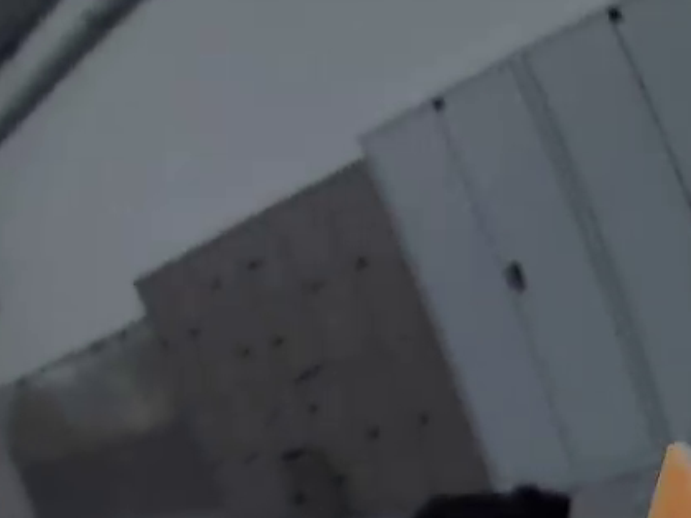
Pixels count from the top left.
[request] What distance separates point (248, 350) from point (235, 157) (m)? Just the number.
[reply] 1.14
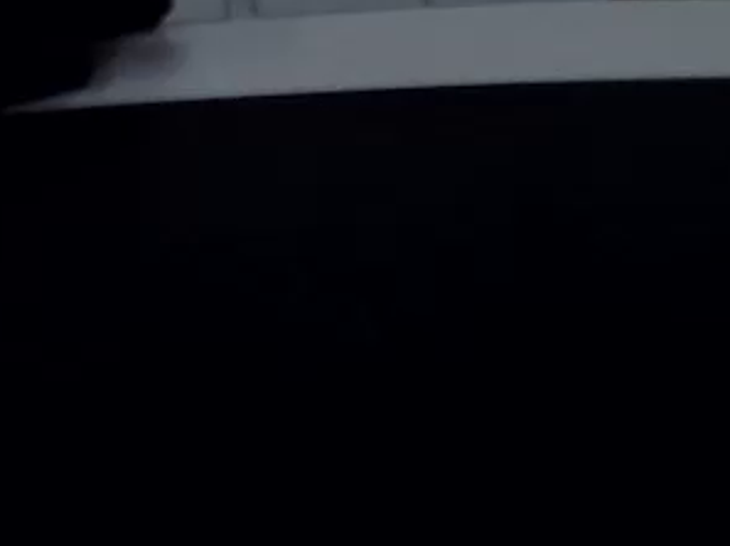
[request] What distance separates point (561, 23) from point (163, 89) (m)? Just the number.
[reply] 0.33
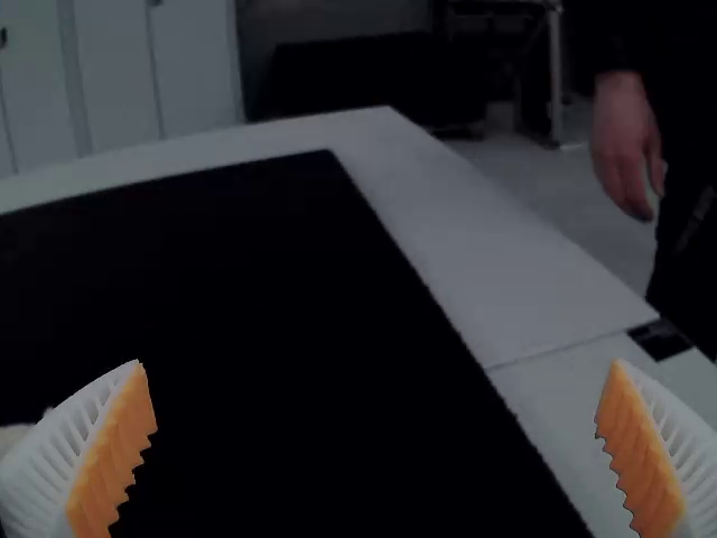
[request] What distance separates point (337, 26) from point (648, 267) (m)? Just the number.
[reply] 2.74
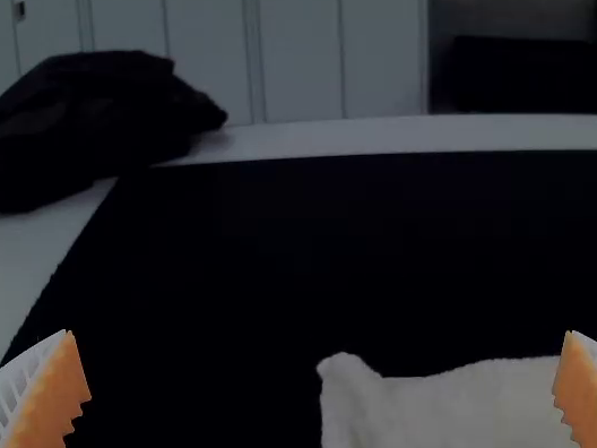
[request] What distance separates point (279, 100) from point (60, 23) (m)? Just the number.
[reply] 1.47
